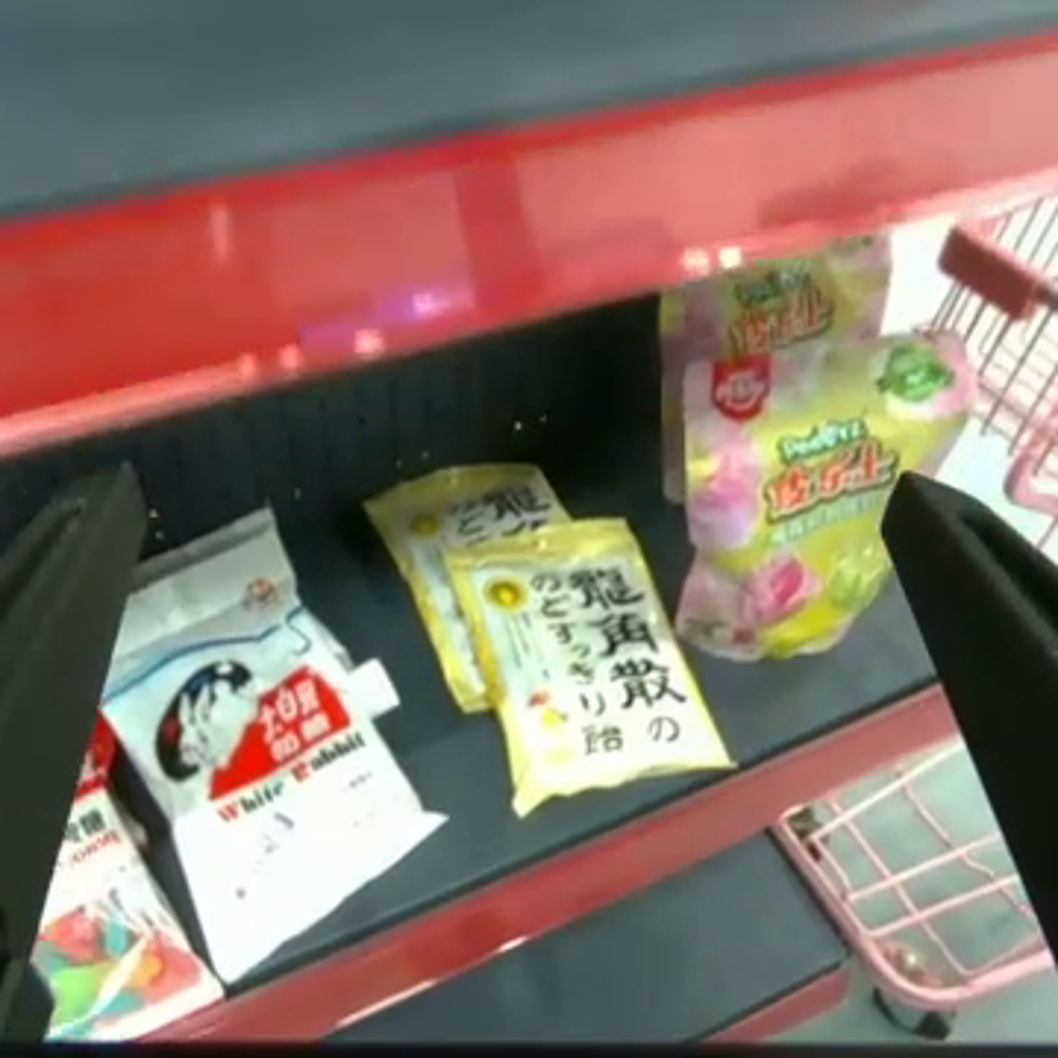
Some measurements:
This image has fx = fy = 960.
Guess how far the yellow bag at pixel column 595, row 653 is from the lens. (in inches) 23.2 inches
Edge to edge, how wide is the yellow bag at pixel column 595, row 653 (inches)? 4.9 inches
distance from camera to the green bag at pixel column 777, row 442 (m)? 0.533 metres
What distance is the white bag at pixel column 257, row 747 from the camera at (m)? 0.524 metres
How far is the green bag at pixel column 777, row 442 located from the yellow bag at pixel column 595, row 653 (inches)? 6.5 inches
